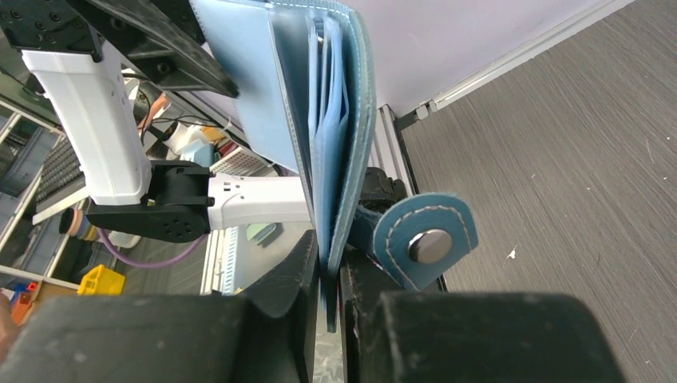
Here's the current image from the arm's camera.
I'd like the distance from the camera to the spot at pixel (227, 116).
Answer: Approximately 28.8 inches.
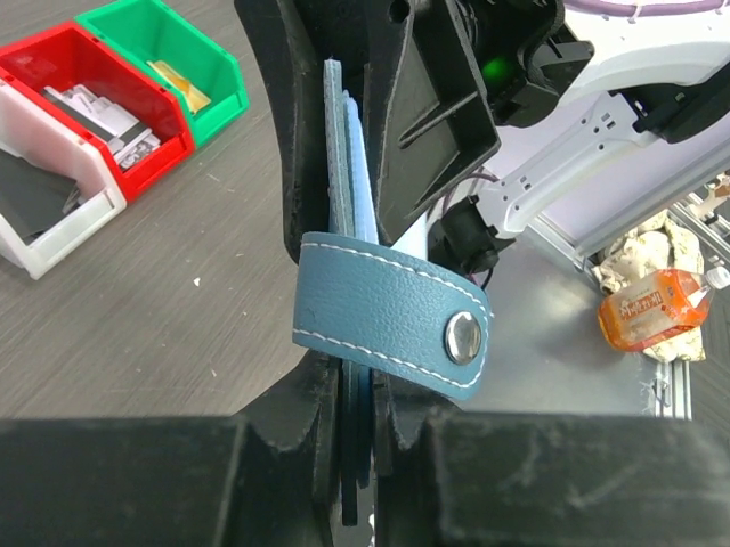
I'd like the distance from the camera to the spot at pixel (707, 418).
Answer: Approximately 99.3 inches.
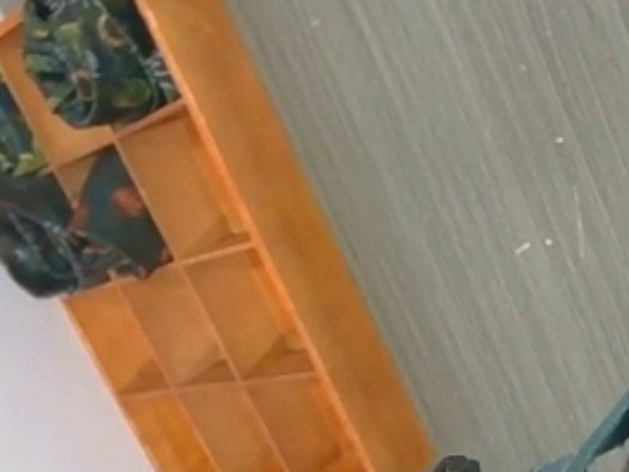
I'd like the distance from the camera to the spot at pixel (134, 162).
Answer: Approximately 25.9 inches.
